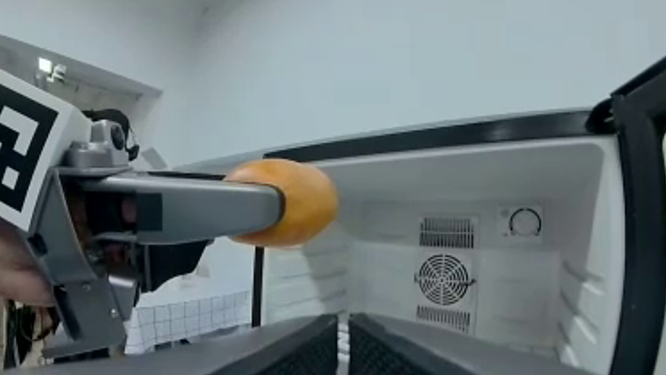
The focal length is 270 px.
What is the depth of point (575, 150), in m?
0.18
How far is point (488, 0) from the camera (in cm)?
80.9
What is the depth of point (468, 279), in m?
0.39
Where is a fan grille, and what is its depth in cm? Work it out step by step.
Location: (443, 279)
Edge pixels: (421, 266), (464, 292)
Apparent size = sqrt((464 - 421)^2 + (292 - 266)^2) = 50 px
Actual size ≈ 8.0 cm
Depth = focal length * actual size / apparent size = 270 * 8.0 / 50 = 43.2 cm
